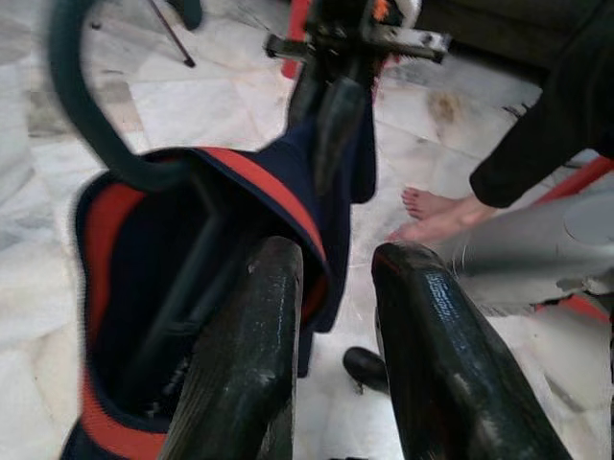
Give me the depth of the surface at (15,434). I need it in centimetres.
It's about 70.4 cm away.

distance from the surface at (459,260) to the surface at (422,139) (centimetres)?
Best guess: 82.3 cm.

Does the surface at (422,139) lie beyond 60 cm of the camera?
Yes

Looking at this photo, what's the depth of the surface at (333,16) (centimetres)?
Somewhere near 23.4 cm.

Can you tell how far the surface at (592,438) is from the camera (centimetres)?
It's 83.8 cm away.

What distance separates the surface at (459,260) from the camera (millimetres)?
Maybe 386 mm.

